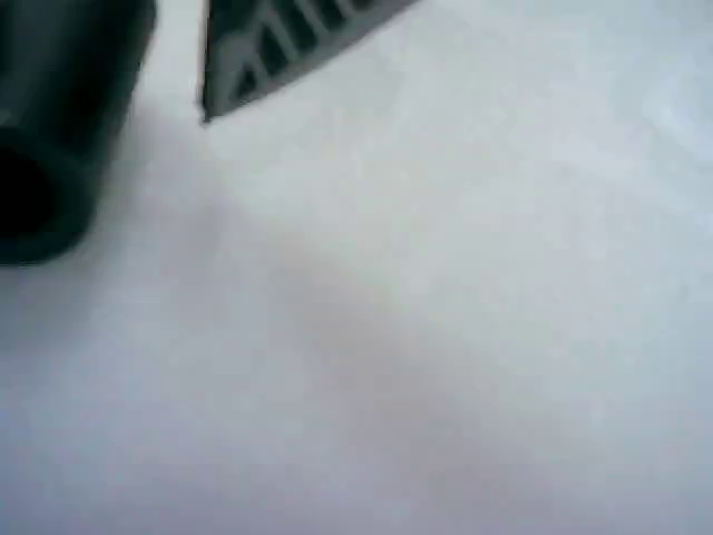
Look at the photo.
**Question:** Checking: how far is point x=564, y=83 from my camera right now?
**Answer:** ~11.3 cm

